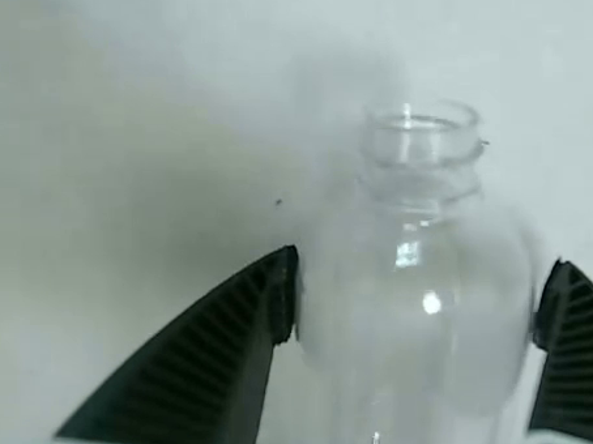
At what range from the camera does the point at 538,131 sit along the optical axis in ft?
0.398

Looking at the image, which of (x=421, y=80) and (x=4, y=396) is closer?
(x=421, y=80)

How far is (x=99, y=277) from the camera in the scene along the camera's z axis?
14.8 centimetres

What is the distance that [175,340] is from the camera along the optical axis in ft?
0.357

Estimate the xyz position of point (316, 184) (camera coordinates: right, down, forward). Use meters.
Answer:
(0.005, -0.008, 0.133)

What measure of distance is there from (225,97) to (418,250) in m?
0.055

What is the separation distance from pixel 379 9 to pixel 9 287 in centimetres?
11.0

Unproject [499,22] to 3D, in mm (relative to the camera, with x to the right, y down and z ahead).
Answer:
(40, -39, 113)

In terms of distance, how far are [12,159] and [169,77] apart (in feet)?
0.136

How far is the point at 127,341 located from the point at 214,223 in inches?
1.64

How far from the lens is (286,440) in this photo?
0.164 m

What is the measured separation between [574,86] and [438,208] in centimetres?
3.8

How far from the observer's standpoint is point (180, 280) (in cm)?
14.6

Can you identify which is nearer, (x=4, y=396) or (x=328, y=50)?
(x=328, y=50)

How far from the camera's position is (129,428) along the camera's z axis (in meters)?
0.090

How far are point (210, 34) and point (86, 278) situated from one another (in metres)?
0.068

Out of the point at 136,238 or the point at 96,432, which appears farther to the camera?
the point at 136,238

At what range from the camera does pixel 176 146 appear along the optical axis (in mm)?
132

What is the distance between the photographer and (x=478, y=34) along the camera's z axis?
0.115 metres

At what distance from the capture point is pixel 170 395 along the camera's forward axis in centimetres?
9.7

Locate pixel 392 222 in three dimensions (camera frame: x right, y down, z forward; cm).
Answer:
(2.2, 0.0, 13.3)
